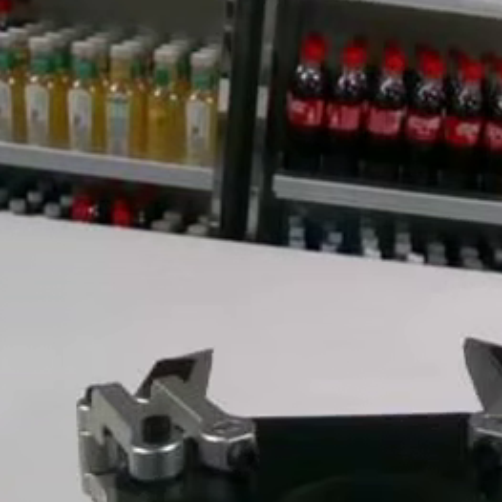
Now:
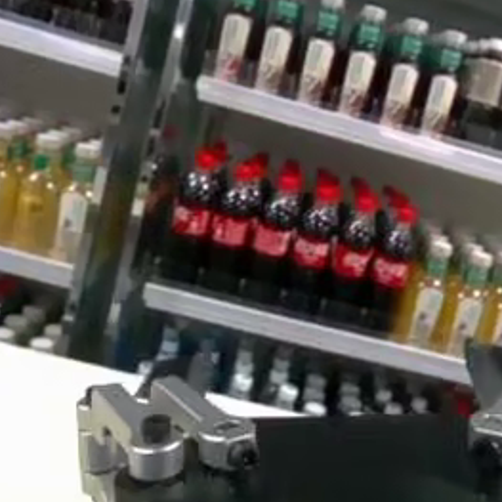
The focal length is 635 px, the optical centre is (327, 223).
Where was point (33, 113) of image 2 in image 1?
[143, 31]
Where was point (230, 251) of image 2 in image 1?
[346, 136]
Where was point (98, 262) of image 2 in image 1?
[234, 163]
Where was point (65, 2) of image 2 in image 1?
out of view
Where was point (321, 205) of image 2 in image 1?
[427, 80]
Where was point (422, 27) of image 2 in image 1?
out of view
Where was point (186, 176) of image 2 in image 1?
[295, 70]
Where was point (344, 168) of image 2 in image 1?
[443, 40]
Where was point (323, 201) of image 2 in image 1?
[428, 76]
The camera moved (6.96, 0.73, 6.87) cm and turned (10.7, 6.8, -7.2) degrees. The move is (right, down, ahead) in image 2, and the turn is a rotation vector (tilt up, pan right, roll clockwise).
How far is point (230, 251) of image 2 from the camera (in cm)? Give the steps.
In image 1: (346, 136)
Lens distortion: small
With the camera's turn undone = (346, 136) rotated by (-10.7, -6.8, 7.2) degrees = (274, 253)
Parallax in x = 274 - 230 = 44 px
Pixels from centre = 274 - 327 = -53 px
Depth = (focal length * move right - pixels from centre * move ahead) / parallax = (635 * 6.96 - (-53) * 6.87) / 44 = (4419.6 - (-364.11)) / 44 = 4783.71 / 44 = 108.7 cm
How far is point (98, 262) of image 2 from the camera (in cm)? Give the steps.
In image 1: (234, 163)
Lens distortion: small
With the camera's turn undone = (234, 163) rotated by (-10.7, -6.8, 7.2) degrees = (157, 265)
Parallax in x = 157 - 98 = 59 px
Pixels from centre = 157 - 327 = -170 px
Depth = (focal length * move right - pixels from centre * move ahead) / parallax = (635 * 6.96 - (-170) * 6.87) / 59 = (4419.6 - (-1167.9)) / 59 = 5587.5 / 59 = 94.7 cm
